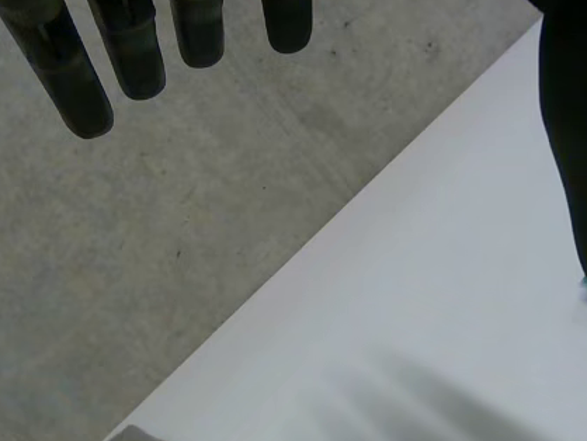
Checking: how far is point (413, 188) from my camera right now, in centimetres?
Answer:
It's about 57.4 cm away.
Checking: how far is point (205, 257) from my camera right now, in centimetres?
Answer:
It's about 66.6 cm away.
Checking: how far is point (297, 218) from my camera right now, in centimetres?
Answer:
It's about 69.6 cm away.
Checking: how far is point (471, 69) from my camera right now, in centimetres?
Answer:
It's about 75.3 cm away.
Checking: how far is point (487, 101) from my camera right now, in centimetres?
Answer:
It's about 63.2 cm away.
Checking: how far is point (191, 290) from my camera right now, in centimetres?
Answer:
It's about 66.3 cm away.
